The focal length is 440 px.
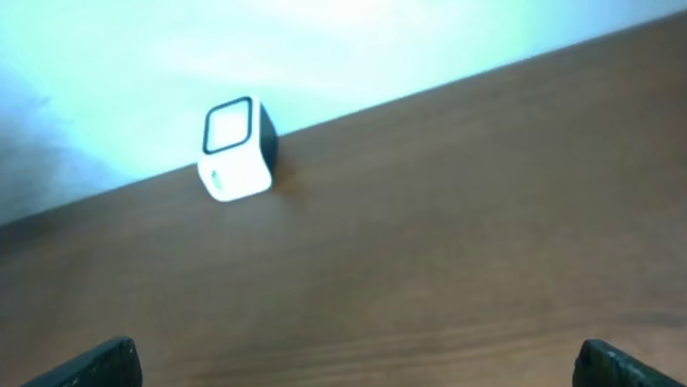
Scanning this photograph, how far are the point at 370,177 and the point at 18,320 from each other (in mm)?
480

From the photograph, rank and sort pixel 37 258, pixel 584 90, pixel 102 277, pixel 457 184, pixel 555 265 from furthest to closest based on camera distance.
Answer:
1. pixel 37 258
2. pixel 102 277
3. pixel 584 90
4. pixel 457 184
5. pixel 555 265

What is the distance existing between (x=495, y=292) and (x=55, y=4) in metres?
0.65

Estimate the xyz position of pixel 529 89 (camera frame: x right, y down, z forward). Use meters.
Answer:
(0.232, -0.130, 0.544)

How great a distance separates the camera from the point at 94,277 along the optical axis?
1.892 ft

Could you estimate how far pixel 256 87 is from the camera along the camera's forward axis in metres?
0.66

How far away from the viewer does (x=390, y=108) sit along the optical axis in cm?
63.2

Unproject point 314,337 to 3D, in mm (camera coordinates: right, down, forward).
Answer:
(-25, 123, 376)

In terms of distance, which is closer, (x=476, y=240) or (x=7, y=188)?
(x=476, y=240)

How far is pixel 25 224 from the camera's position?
0.80 metres

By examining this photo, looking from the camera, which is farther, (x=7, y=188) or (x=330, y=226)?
(x=7, y=188)

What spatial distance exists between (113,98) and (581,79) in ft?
2.13

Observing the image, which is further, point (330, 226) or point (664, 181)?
point (330, 226)

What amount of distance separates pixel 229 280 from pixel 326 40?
0.34 metres

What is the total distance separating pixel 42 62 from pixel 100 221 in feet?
0.80

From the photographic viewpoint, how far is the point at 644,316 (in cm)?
28.8

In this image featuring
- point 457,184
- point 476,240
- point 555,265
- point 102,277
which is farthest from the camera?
point 102,277

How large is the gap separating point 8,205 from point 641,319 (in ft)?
3.17

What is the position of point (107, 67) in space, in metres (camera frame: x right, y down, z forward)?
(-0.340, -0.181, 0.644)

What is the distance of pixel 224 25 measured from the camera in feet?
1.97

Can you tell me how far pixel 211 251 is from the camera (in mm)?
527

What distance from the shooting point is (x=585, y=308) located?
1.005ft

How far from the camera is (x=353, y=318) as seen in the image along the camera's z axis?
0.38m
